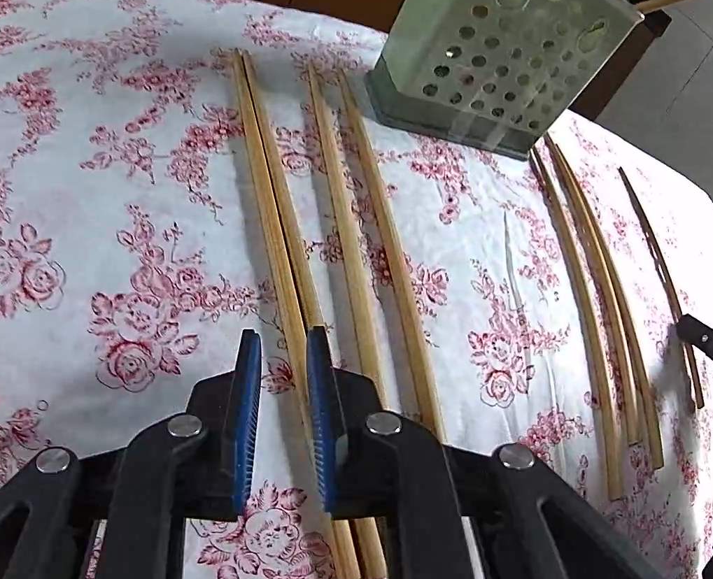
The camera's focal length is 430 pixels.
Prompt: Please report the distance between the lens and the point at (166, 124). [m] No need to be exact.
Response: 0.18

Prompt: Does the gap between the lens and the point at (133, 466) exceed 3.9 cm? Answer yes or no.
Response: Yes.

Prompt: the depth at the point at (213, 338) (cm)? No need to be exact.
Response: 14

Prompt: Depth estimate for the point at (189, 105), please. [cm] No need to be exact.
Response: 19

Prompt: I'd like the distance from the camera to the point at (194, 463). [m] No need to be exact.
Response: 0.07

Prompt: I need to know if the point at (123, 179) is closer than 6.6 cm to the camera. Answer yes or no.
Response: No.

